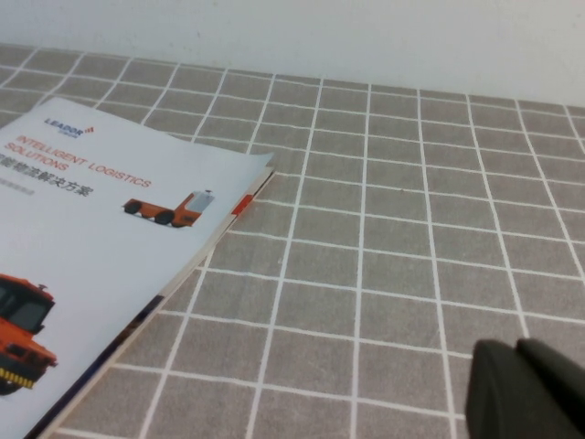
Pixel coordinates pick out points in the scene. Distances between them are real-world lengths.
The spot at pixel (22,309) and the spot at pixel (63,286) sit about 2.5 cm from each other.
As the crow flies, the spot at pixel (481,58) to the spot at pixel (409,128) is 11.0 cm.
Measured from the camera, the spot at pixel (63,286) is 32.6 cm away.
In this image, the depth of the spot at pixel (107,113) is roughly 47.9 cm.
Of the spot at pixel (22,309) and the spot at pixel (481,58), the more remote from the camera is the spot at pixel (481,58).
